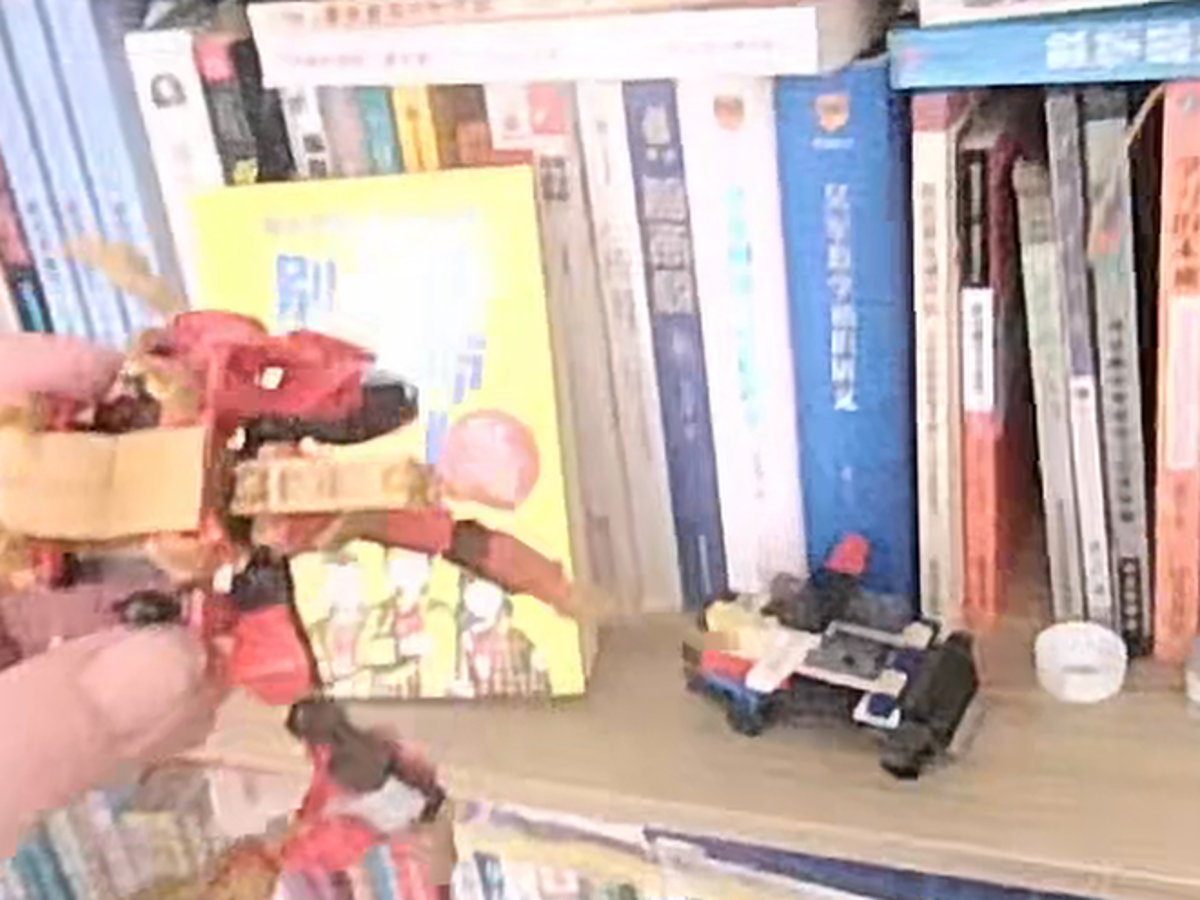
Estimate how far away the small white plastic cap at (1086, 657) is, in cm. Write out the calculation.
Endpoints: (1033, 661), (1128, 661)
True span ≈ 3.3 cm
Span in the image = 1128 - 1033 = 95 px
Focal length ≈ 1420 px
Depth = focal length × true span / span in the image = 1420 × 3.3 / 95 = 49.3 cm
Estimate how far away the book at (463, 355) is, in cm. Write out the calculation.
Endpoints: (358, 178), (423, 700)
True span ≈ 18.0 cm
Span in the image = √((423 - 358)² + (700 - 178)²) = 526 px
Depth = focal length × true span / span in the image = 1420 × 18.0 / 526 = 48.6 cm
